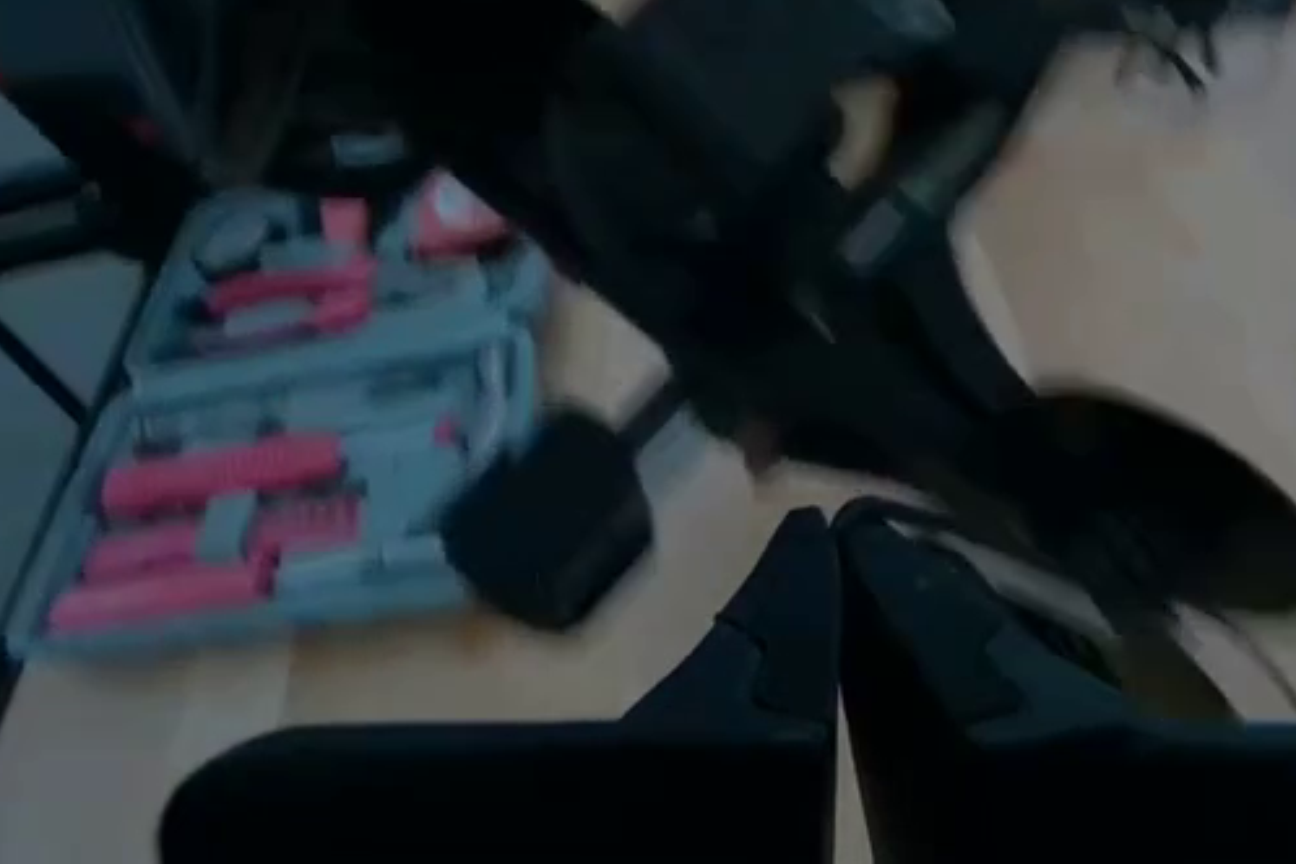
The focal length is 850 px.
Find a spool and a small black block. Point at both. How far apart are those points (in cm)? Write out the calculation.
Spool: pixel (1164, 513), depth ≈ 17.1 cm
Small black block: pixel (547, 524), depth ≈ 15.1 cm
Gap across the image ≈ 12.0 cm
Depth gap = 17.1 - 15.1 = 2.0 cm
Straight-line distance = sqrt(gap across the image^2 + depth gap^2) = sqrt(12.0^2 + 2.0^2) = 12.2 cm
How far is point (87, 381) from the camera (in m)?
0.411
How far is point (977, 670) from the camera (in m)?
0.065
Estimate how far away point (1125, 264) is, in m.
0.350
